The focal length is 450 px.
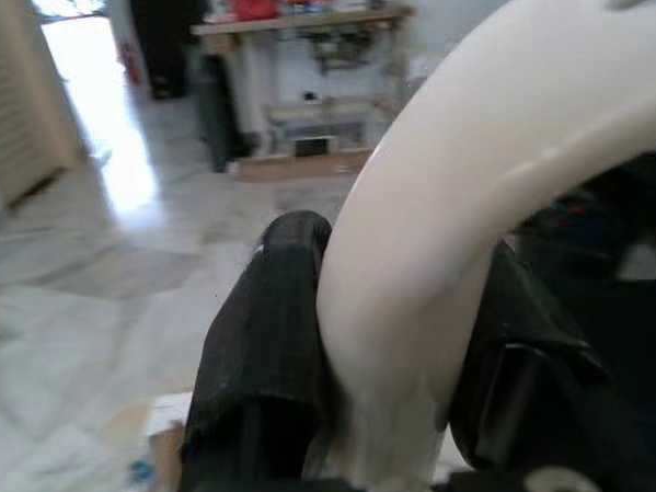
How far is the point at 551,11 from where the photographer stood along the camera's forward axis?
61 mm

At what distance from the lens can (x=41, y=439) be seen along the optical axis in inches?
39.42

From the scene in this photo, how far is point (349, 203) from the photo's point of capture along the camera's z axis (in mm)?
62

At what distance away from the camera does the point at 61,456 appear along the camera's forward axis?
3.159 feet

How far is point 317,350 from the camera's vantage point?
0.206 feet

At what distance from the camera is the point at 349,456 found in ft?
0.240

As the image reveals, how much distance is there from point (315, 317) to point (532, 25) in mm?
51

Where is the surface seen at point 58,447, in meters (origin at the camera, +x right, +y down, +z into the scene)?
(-0.593, 0.443, 0.981)

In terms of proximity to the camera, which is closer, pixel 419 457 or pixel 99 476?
pixel 419 457

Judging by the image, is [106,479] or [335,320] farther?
[106,479]

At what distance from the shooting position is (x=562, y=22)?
0.060 meters

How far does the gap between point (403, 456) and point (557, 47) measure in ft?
0.214

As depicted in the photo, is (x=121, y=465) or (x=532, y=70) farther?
(x=121, y=465)

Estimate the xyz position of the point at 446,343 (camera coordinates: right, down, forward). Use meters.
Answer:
(0.016, 0.013, 0.059)

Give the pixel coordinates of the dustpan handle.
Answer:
(475,168)

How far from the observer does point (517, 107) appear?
0.202 ft
